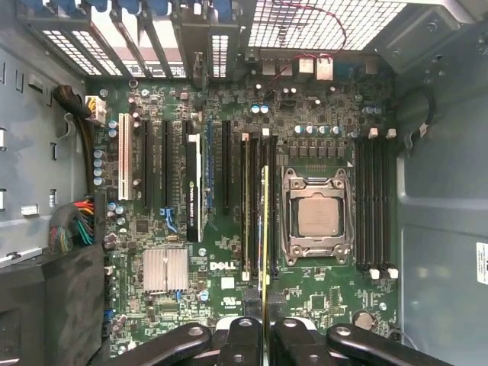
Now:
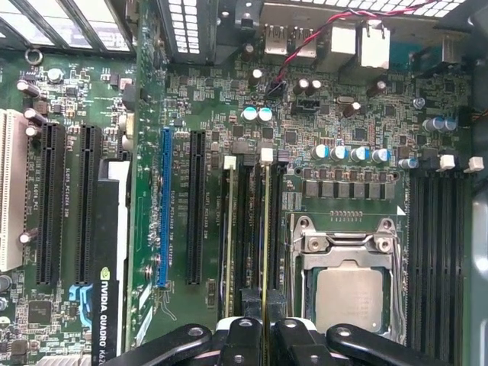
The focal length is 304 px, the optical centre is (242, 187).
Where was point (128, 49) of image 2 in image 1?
[185, 76]
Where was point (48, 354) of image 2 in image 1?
[148, 249]
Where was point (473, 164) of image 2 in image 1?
[389, 133]
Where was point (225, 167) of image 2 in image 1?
[242, 139]
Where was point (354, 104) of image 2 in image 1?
[316, 101]
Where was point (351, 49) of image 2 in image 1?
[311, 70]
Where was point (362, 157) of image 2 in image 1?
[323, 132]
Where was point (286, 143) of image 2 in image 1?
[277, 126]
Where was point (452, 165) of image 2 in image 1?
[376, 133]
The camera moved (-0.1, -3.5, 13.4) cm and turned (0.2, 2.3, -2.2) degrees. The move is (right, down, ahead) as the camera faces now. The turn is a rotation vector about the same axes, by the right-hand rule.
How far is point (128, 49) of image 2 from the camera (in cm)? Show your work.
In image 1: (185, 76)
Lens distortion: small
Corrected for the turn = (185, 76) rotated by (-0.2, -2.3, 2.2) degrees = (177, 74)
Shift in x = 177 - 128 = 49 px
Pixels from centre = 177 - 242 = -65 px
Depth = (focal length * move right - pixels from centre * move ahead) / shift = (304 * (-0.1) - (-65) * 13.4) / 49 = (-30.4 - (-871)) / 49 = 840.6 / 49 = 17.2 cm
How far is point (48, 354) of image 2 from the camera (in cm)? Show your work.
In image 1: (148, 249)
Lens distortion: small
Corrected for the turn = (148, 249) rotated by (-0.2, -2.3, 2.2) degrees = (132, 247)
Shift in y = 247 - 354 = -107 px
Pixels from centre = 247 - 187 = 60 px
Depth = (focal length * move down - pixels from centre * move ahead) / shift = (304 * (-3.5) - 60 * 13.4) / (-107) = (-1064 - 804) / (-107) = -1868 / (-107) = 17.5 cm
